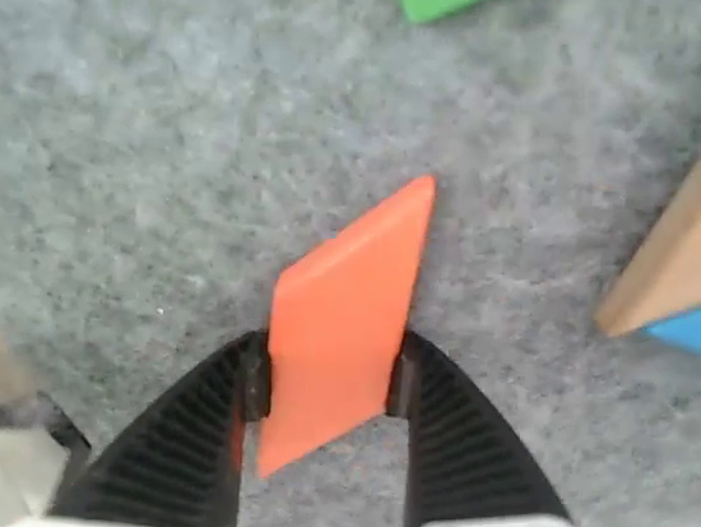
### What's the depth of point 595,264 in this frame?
Roughly 11.0 centimetres.

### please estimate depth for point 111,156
Roughly 10.3 centimetres.

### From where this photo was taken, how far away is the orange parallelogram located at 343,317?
Roughly 10.8 centimetres.

